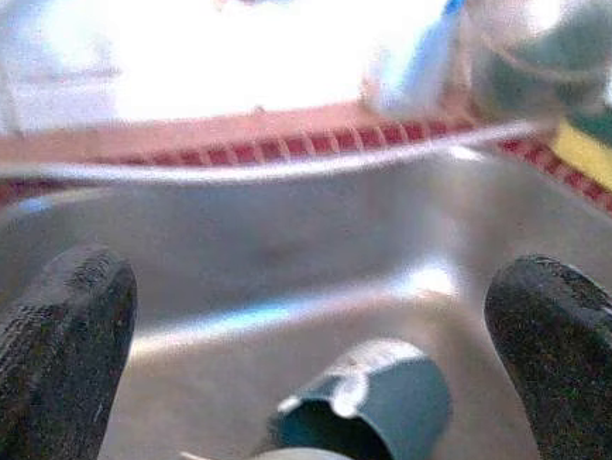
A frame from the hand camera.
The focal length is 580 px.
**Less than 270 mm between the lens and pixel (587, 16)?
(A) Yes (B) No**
(B)

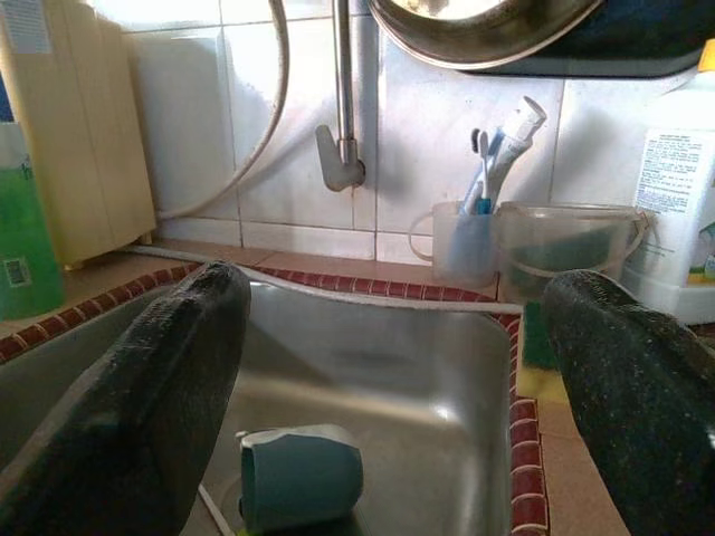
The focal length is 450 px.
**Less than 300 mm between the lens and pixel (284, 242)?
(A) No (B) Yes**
(A)

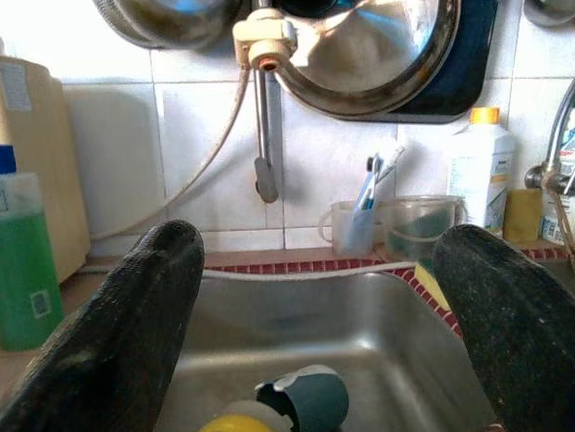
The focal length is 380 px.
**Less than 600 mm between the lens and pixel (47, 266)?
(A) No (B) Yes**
(B)

